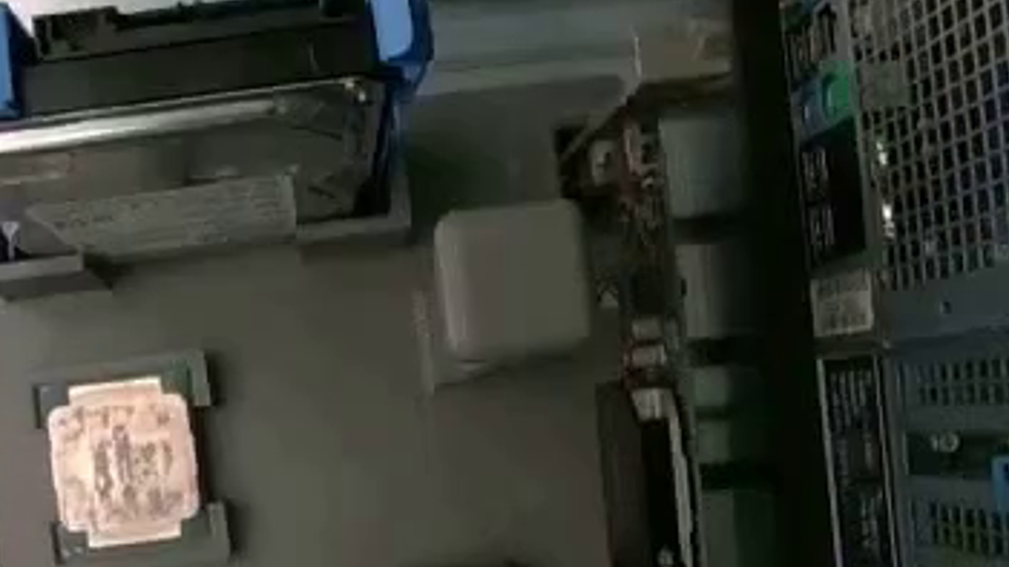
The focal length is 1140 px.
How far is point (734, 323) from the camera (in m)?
0.362
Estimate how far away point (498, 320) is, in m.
0.219
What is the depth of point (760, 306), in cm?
36.0
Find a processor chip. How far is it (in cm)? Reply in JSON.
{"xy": [122, 444], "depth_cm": 34.1}
